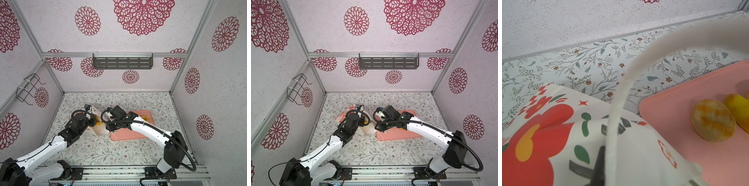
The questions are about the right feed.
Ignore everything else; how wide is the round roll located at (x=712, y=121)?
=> 73 mm
